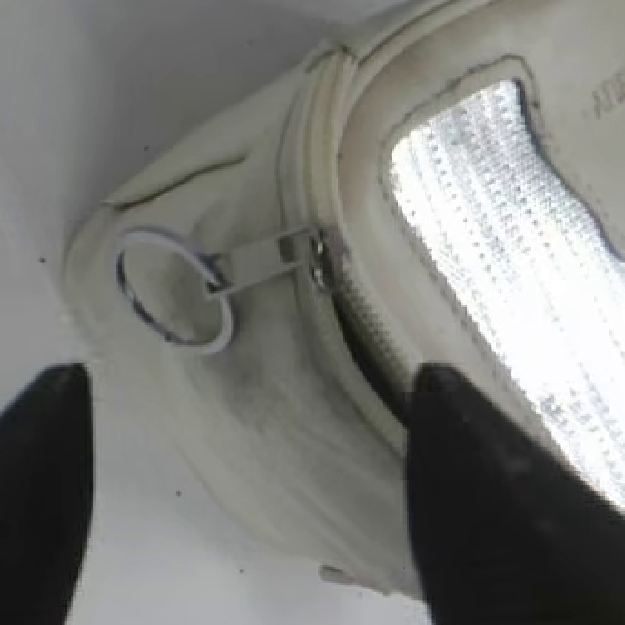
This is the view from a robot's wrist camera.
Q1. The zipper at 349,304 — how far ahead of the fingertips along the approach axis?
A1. about 3.4 cm

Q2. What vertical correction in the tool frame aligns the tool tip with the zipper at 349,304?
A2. up by 0.4 cm

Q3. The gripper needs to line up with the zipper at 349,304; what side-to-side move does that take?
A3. right by 1.7 cm

